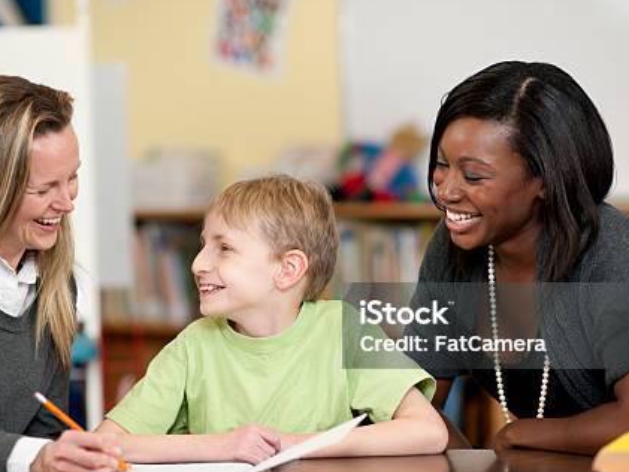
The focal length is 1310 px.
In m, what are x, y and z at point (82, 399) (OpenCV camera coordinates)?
(-0.56, 0.40, 3.18)

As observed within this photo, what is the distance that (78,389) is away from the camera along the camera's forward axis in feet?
10.2

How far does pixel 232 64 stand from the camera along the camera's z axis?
14.3 ft

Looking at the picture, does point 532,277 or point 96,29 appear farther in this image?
point 96,29

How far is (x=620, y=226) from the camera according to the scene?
1.64m

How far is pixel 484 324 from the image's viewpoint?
1.72 meters

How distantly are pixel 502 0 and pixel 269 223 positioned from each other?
2.44 meters

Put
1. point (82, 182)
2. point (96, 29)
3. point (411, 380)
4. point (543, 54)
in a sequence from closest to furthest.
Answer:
point (411, 380) → point (82, 182) → point (543, 54) → point (96, 29)

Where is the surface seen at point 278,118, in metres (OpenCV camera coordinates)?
(-0.12, -0.38, 4.28)

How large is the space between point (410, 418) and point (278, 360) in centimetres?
18

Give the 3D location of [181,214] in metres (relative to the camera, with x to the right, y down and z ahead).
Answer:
(-0.43, -0.07, 4.18)

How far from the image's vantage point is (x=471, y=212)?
5.36 ft

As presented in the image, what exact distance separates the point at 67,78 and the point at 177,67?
1335 millimetres

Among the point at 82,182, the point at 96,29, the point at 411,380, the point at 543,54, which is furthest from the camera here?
the point at 96,29

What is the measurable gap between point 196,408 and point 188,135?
2.85m

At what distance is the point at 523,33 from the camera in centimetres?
387

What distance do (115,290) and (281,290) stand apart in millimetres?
2728

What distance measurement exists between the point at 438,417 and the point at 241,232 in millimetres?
337

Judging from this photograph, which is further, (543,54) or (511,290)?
(543,54)

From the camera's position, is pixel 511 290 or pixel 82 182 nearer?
pixel 511 290

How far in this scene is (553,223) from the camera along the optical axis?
163cm

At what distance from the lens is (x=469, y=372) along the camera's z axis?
1.80m

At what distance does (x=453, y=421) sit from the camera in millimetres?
1869
